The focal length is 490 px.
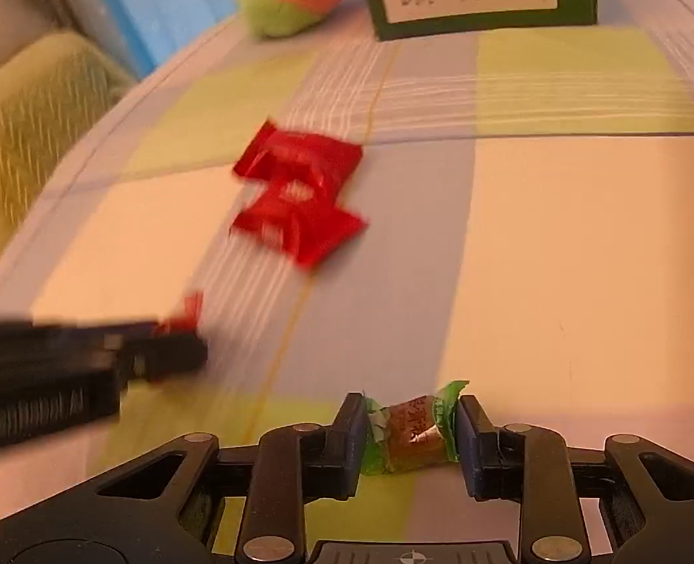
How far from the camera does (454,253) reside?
8.73 inches

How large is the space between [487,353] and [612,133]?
16.4 cm

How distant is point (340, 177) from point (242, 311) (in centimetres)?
9.5

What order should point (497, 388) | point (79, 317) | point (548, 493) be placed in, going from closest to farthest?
1. point (548, 493)
2. point (497, 388)
3. point (79, 317)

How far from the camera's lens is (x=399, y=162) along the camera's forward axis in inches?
10.96

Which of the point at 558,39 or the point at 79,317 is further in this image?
the point at 558,39

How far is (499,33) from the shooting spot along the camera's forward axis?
14.49 inches

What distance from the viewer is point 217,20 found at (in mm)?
1040

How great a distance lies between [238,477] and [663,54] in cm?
39.4

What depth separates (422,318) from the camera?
203 millimetres

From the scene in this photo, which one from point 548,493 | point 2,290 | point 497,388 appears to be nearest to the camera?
point 548,493

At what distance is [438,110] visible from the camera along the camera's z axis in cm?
30.5

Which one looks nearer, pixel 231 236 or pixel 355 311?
pixel 355 311

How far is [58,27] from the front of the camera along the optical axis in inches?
45.49

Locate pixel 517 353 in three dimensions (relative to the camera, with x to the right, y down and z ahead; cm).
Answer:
(6.5, 2.7, 17.8)

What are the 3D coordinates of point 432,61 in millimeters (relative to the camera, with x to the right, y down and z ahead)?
(63, -174, 357)

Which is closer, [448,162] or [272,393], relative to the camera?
[272,393]

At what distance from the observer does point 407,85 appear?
0.336m

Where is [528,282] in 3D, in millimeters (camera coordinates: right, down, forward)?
(76, 0, 198)

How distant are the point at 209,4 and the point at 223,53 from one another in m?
0.647

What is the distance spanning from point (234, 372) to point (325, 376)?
0.045 meters

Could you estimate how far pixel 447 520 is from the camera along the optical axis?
14.5 centimetres

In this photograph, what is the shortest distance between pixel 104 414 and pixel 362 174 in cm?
19.9
